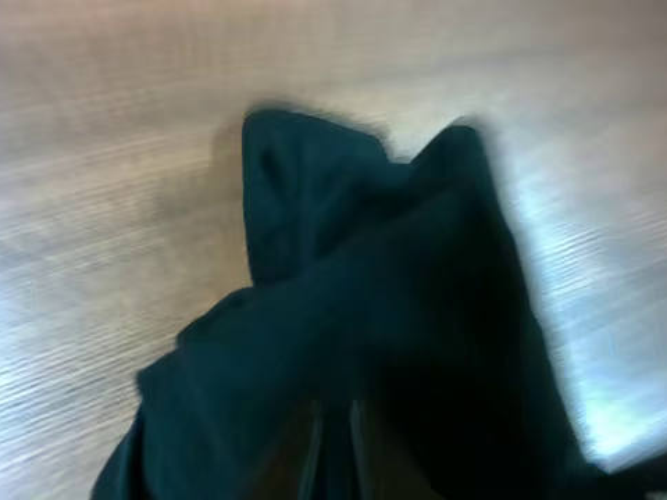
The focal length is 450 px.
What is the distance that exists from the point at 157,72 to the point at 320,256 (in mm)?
115

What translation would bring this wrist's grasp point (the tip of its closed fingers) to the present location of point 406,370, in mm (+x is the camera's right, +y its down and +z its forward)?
(34, 24, 123)

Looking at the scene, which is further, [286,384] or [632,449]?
[632,449]

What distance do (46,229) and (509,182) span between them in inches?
9.61

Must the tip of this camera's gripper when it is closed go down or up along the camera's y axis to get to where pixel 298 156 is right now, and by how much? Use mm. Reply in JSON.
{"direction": "up", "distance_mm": 80}

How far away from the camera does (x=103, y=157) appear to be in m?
0.201

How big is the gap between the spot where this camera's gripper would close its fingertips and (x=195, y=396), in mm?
114

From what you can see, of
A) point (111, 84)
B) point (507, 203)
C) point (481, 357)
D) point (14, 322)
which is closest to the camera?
point (14, 322)

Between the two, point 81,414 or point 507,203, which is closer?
point 81,414

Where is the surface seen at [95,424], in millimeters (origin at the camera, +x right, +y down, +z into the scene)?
(-99, 73, 189)

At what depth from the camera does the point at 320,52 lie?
0.241 metres

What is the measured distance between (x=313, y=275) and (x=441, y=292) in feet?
0.217

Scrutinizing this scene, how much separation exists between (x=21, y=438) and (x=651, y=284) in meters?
0.367

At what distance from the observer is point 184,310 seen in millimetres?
205

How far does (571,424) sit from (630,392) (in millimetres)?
55

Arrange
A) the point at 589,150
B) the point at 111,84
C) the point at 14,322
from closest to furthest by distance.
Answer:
the point at 14,322
the point at 111,84
the point at 589,150

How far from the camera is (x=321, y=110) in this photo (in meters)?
0.237

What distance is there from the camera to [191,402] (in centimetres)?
18.9

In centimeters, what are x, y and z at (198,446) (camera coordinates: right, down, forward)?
(-5.6, 8.1, 18.6)

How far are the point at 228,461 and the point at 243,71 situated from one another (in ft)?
0.596

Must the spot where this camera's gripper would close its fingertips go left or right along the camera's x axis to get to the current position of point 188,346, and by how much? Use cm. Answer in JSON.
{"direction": "left", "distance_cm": 6.3}

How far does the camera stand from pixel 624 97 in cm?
31.3

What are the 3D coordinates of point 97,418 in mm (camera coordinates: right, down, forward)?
(-99, 71, 189)

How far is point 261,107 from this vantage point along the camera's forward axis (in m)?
0.227

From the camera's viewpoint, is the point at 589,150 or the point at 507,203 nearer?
the point at 507,203

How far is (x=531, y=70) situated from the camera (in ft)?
0.944

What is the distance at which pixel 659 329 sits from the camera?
11.78 inches
